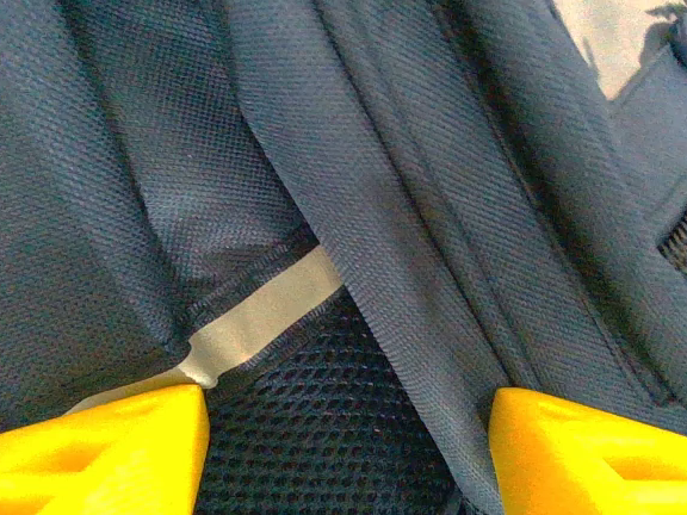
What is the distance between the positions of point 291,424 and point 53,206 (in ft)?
0.196

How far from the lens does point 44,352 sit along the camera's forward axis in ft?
0.264

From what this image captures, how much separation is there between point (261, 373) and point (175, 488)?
0.025 meters

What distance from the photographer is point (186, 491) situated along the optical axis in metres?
0.075

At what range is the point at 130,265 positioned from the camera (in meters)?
0.082

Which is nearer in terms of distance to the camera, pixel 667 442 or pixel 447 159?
pixel 667 442

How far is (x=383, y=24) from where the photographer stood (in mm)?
84

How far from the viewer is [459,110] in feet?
0.289

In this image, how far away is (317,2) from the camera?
8.3 centimetres

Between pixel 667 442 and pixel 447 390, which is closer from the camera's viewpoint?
pixel 667 442

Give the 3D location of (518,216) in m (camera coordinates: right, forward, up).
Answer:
(0.035, 0.093, 0.008)

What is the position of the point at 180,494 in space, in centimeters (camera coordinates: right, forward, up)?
(-2.6, 7.4, -3.8)

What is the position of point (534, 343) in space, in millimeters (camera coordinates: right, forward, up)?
(39, 94, -18)

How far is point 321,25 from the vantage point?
0.086 meters

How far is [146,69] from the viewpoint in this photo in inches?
3.50

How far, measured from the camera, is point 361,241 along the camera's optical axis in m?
0.087

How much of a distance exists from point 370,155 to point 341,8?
26mm

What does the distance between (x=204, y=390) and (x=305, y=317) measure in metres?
0.024

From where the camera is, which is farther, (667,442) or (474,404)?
(474,404)

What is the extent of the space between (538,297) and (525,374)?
1.6 cm

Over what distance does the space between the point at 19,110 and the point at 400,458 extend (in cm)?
9.7
